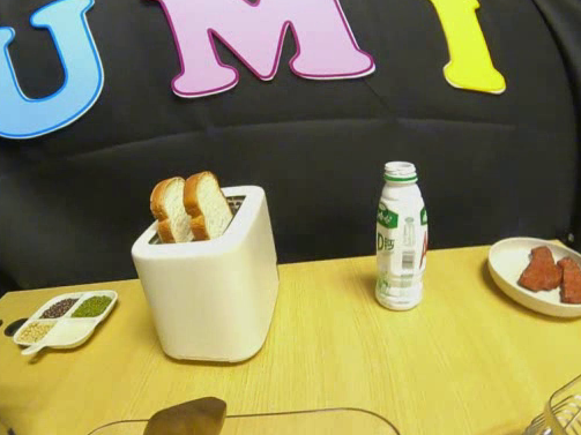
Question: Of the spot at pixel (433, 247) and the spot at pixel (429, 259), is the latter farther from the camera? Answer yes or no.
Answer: no

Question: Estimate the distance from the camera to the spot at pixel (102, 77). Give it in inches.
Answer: 22.3 in

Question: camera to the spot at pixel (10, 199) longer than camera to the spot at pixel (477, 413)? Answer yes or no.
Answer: yes

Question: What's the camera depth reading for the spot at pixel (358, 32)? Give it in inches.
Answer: 24.2 in

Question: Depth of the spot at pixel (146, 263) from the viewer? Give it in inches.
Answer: 13.6 in

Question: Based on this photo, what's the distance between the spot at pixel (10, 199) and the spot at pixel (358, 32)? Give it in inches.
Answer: 29.8 in

